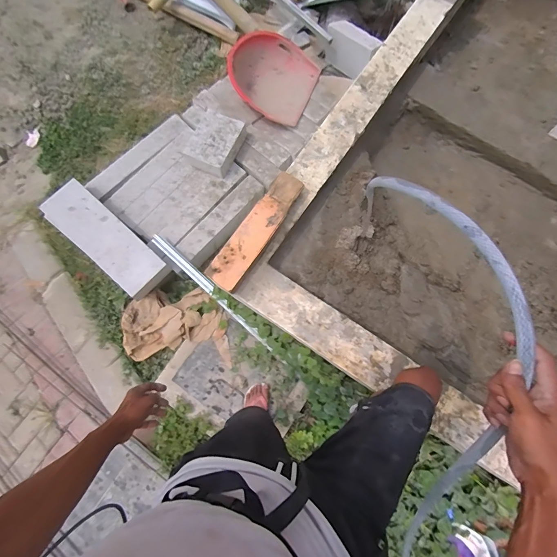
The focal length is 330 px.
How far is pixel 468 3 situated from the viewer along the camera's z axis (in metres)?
1.649

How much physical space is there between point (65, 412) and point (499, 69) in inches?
99.76

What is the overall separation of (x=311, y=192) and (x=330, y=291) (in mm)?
380

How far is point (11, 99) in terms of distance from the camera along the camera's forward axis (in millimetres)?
1943

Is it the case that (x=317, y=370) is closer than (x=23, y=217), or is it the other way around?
(x=317, y=370)

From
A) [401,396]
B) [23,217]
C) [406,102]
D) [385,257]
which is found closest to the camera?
[401,396]

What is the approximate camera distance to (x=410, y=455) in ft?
1.872

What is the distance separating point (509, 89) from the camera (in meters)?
1.525

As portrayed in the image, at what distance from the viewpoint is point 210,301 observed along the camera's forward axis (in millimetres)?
1394

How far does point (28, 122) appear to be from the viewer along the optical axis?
190.2 centimetres

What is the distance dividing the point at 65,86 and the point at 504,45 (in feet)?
7.732

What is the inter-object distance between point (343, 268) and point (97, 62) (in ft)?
6.184

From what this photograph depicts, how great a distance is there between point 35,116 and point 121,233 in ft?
3.854

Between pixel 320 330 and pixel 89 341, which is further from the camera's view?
pixel 89 341

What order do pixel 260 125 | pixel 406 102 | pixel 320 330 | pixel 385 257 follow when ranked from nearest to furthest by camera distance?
pixel 320 330 → pixel 385 257 → pixel 406 102 → pixel 260 125

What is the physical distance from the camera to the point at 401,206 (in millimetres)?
1406

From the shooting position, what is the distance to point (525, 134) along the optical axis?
137.1cm

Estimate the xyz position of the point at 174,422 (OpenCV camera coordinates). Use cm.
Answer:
(-41.8, 57.9, 131.4)

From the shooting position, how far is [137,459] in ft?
4.446

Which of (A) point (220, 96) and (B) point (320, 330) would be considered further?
(A) point (220, 96)

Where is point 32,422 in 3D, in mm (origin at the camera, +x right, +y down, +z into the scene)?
(-1063, 623, 1410)

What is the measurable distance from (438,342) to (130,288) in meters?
1.224

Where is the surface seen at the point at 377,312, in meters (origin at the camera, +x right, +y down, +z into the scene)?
(0.373, 0.129, 1.232)
